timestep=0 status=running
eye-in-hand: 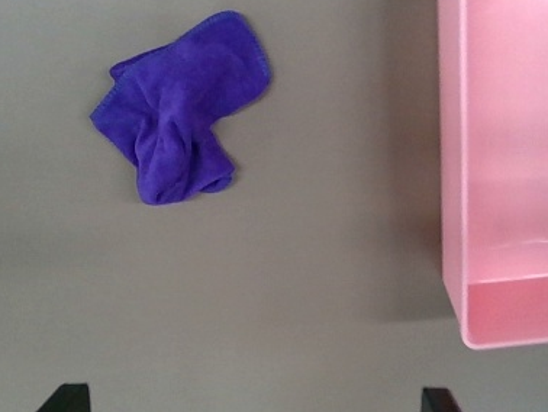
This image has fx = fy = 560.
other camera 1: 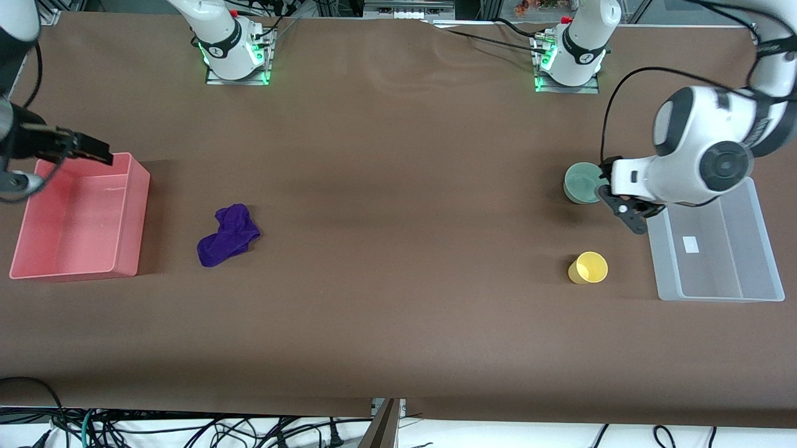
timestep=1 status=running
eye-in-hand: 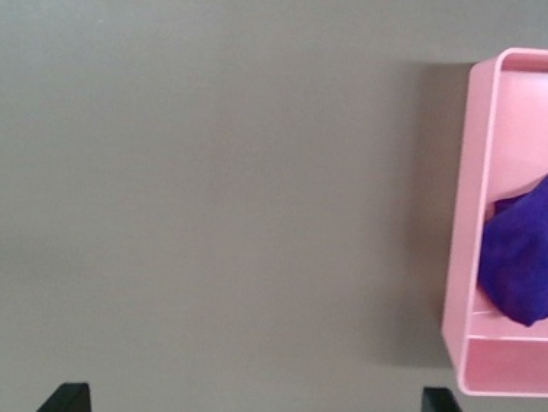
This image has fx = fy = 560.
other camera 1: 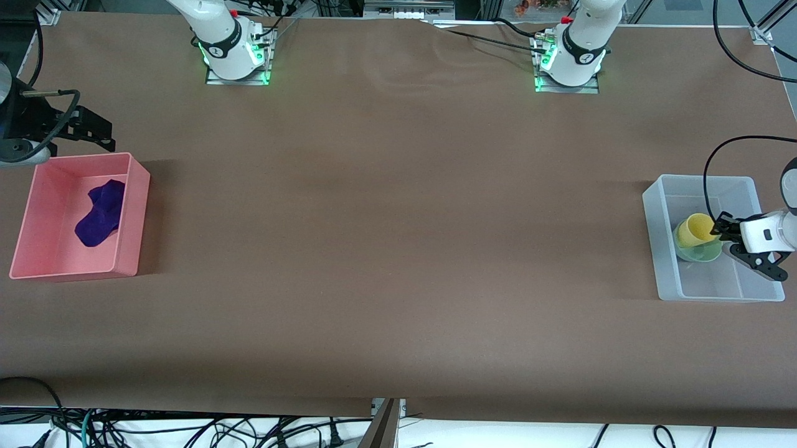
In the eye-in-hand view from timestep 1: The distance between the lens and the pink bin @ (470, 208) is 524mm.
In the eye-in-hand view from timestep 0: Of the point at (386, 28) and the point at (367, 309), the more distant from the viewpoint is the point at (367, 309).
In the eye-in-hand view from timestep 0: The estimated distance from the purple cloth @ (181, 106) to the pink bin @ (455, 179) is 240mm.
